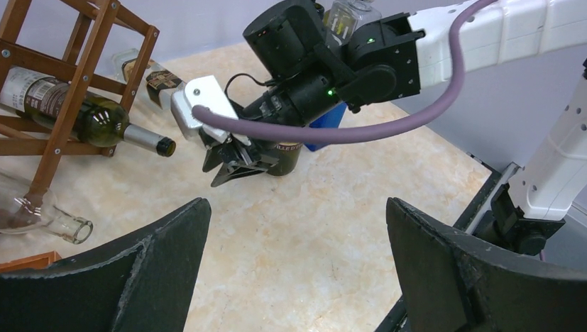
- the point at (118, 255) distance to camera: 0.079 m
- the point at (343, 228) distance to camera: 0.521 m
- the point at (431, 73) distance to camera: 0.284 m
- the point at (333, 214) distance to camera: 0.534 m
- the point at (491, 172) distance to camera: 0.700 m
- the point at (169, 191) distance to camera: 0.499 m
